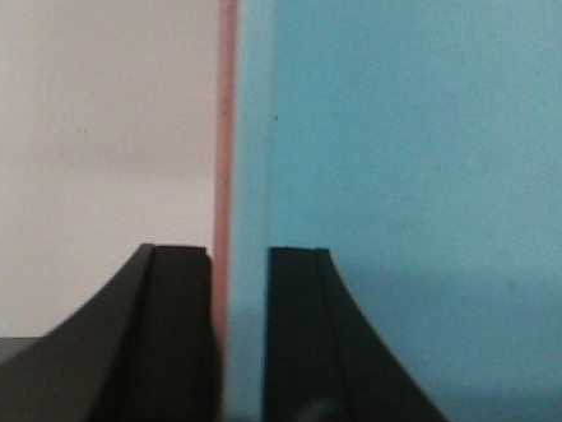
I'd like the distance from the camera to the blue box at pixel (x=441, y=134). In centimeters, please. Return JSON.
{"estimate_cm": 17.8}
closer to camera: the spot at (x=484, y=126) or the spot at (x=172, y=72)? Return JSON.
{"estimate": "spot at (x=484, y=126)"}
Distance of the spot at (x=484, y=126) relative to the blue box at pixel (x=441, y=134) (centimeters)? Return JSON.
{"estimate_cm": 1.2}
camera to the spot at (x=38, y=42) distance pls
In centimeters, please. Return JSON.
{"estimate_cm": 26.1}
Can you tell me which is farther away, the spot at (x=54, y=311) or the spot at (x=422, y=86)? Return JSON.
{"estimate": "spot at (x=54, y=311)"}
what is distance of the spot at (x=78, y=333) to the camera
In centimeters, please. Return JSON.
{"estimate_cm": 8.3}
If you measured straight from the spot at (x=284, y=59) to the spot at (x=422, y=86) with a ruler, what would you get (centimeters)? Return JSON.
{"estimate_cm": 3.8}
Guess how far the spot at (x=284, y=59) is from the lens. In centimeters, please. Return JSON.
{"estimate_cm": 17.2}
